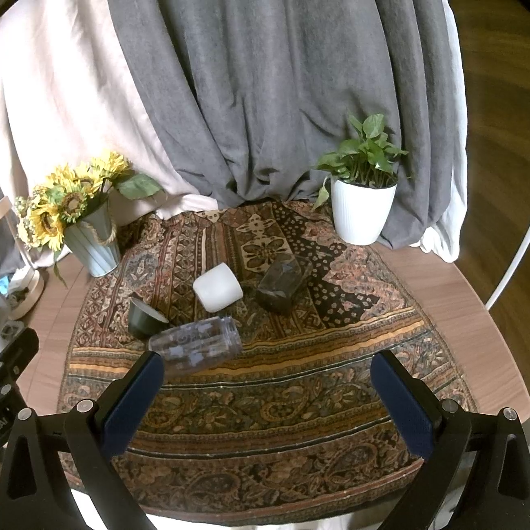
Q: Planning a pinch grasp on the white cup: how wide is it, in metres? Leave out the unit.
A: 0.067
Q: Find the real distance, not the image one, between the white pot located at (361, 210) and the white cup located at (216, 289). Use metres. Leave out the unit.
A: 0.310
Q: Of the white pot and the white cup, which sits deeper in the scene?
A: white pot
